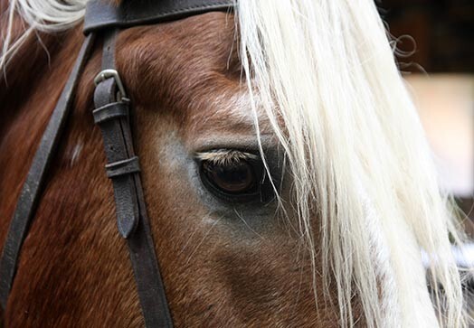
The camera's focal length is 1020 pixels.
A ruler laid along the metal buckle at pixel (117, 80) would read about 3 cm.
